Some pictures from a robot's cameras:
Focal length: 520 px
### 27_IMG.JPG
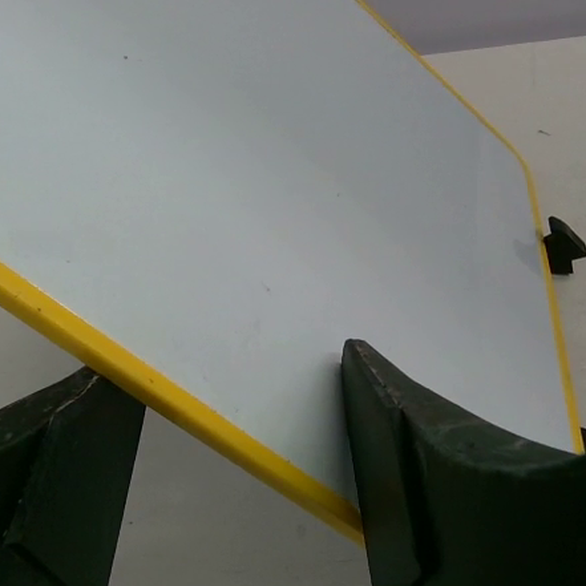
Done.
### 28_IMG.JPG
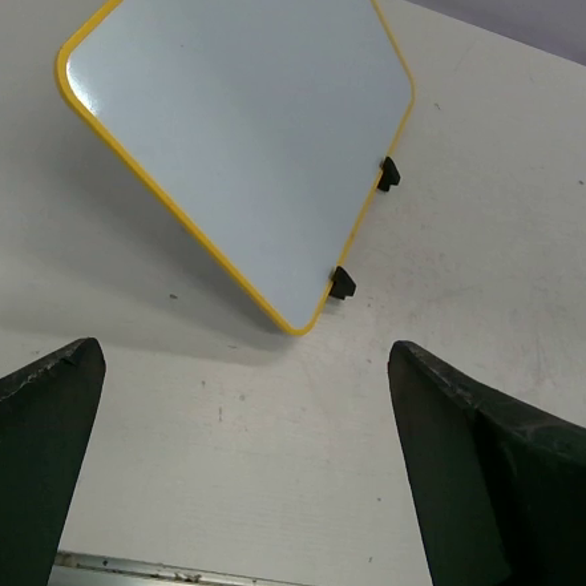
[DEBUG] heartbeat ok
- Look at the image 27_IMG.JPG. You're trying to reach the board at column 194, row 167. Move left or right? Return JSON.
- {"value": "left"}
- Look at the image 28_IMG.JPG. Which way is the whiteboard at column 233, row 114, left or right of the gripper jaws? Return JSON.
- {"value": "left"}
